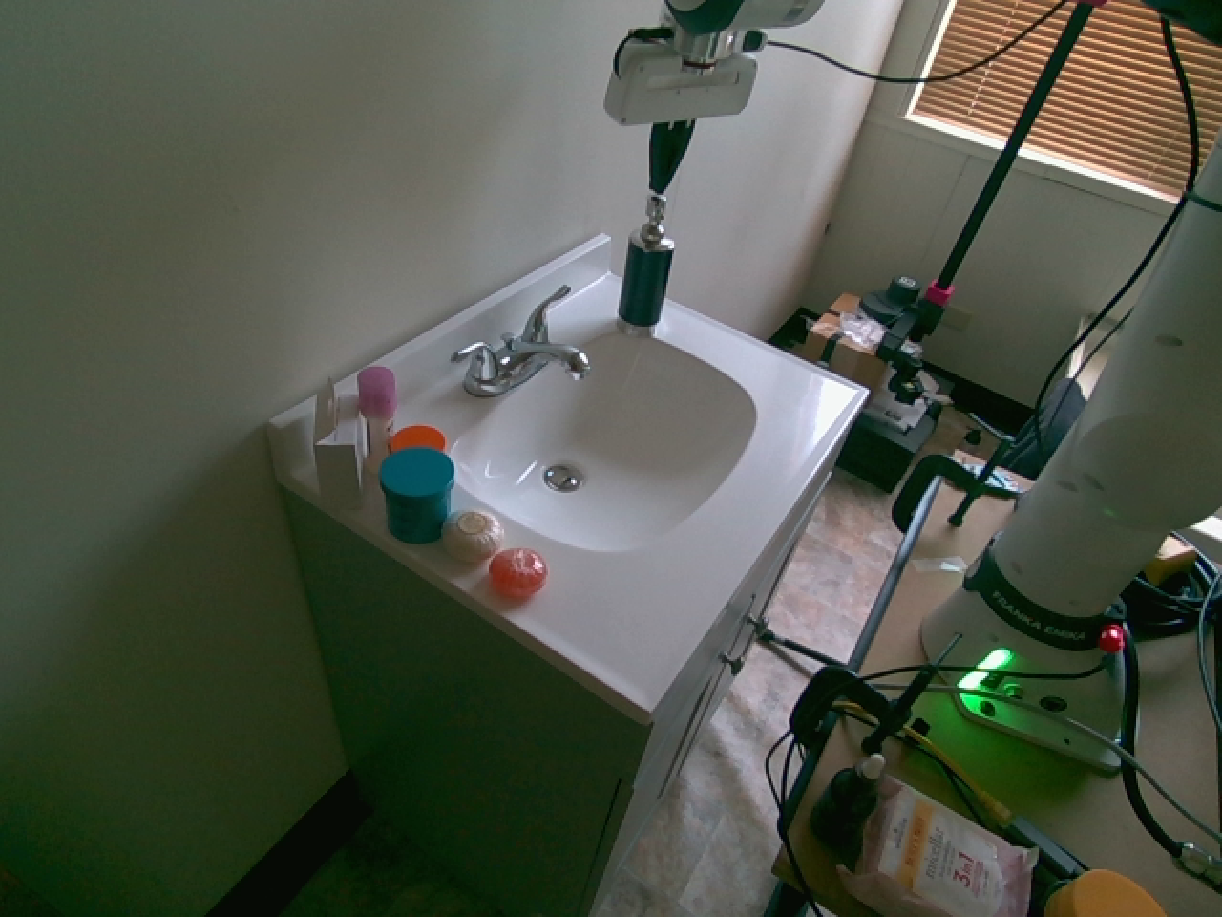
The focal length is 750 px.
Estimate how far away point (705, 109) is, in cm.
90.3
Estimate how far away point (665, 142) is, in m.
0.911
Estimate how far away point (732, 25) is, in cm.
70.5
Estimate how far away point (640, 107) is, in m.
0.846
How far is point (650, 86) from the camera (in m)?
0.838
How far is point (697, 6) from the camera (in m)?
0.678
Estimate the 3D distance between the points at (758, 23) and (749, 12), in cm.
3.3
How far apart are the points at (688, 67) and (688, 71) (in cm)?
1.5
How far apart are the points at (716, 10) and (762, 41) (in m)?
0.220
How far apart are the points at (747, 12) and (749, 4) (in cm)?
1.1
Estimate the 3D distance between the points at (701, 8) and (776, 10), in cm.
8.6
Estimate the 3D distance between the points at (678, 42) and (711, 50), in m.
0.036
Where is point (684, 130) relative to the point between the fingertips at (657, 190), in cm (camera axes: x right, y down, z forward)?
2.9, -5.2, -5.7
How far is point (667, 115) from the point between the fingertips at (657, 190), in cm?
11.1
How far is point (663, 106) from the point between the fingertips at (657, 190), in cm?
12.4
